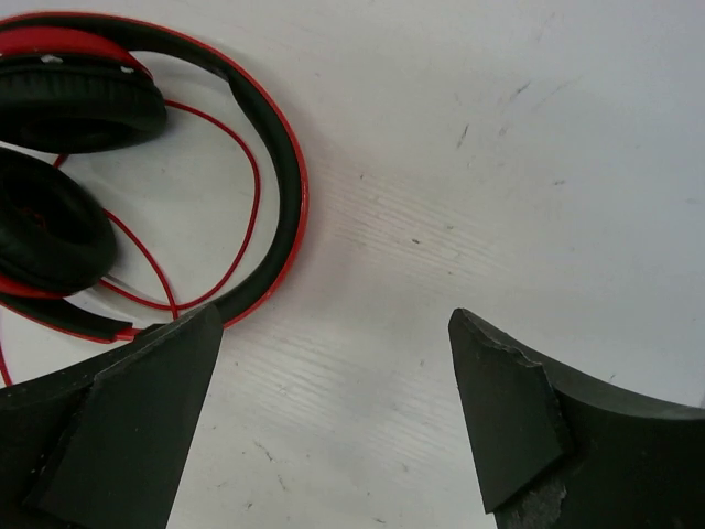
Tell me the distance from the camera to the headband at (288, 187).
About 0.232 m from the camera.

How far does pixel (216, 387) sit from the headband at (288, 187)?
About 0.131 m, straight-line.

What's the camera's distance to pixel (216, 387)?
Depth: 0.266 m.

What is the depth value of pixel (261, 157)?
About 0.261 m.

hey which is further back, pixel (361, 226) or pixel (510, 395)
The more distant is pixel (361, 226).

